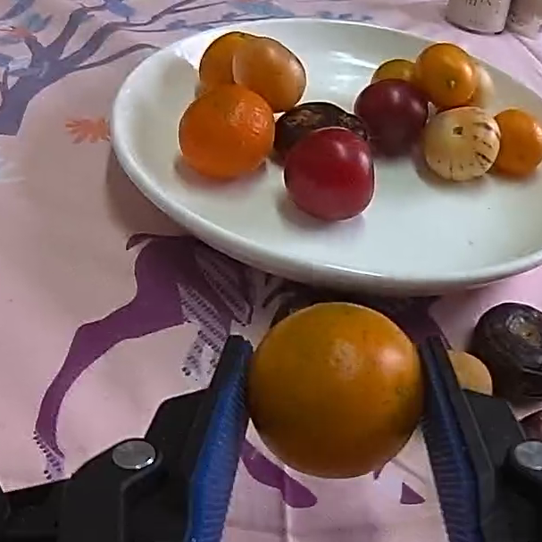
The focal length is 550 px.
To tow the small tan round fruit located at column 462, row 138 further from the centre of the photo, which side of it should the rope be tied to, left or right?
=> right
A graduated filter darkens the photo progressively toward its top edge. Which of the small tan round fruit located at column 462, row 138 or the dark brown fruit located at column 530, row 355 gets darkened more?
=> the small tan round fruit
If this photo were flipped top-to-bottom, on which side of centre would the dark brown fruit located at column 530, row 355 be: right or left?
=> right
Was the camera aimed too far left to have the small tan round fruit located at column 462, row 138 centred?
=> yes
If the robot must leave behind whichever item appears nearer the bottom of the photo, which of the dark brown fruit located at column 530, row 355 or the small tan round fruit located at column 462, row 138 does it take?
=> the small tan round fruit
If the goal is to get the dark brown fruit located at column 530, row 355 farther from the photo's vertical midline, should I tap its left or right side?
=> left
